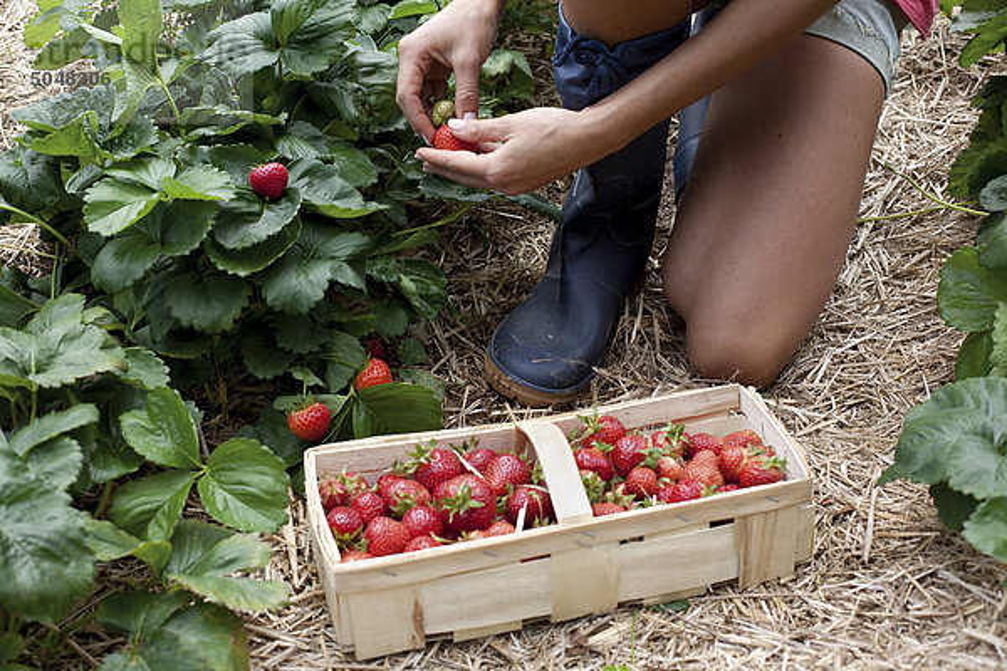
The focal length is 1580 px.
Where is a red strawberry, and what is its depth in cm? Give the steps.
Location: (465, 504)
Edges: (433, 494), (495, 512)
Span in the image = √((495 - 433)² + (512 - 494)²) = 65 px
Physical span ≈ 4.6 cm
Distance = focal length × physical span / span in the image = 1580 × 4.6 / 65 = 111.8 cm
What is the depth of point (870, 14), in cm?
136.7
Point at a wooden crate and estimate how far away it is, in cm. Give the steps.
Location: (571, 540)
Edges: (324, 581), (808, 490)
Span in the image = √((808 - 324)² + (581 - 490)²) = 492 px
Physical span ≈ 34.7 cm
Distance = focal length × physical span / span in the image = 1580 × 34.7 / 492 = 111.4 cm
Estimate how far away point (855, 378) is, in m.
1.37
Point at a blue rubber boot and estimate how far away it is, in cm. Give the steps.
Location: (586, 235)
Edges: (542, 406), (636, 41)
Span in the image = √((636 - 542)² + (406 - 41)²) = 377 px
Physical span ≈ 33.3 cm
Distance = focal length × physical span / span in the image = 1580 × 33.3 / 377 = 139.6 cm
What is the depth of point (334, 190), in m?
1.25
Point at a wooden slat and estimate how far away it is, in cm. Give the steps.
Location: (564, 537)
Edges: (333, 581), (809, 490)
Span in the image = √((809 - 333)² + (581 - 490)²) = 485 px
Physical span ≈ 33.5 cm
Distance = focal length × physical span / span in the image = 1580 × 33.5 / 485 = 109.1 cm
